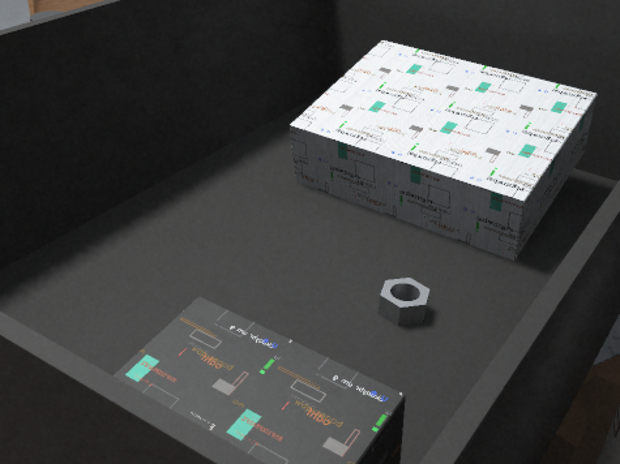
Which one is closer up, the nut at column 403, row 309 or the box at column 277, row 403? The box.
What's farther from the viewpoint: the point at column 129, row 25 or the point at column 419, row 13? The point at column 419, row 13.
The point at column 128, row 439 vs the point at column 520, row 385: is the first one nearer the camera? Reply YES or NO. YES.
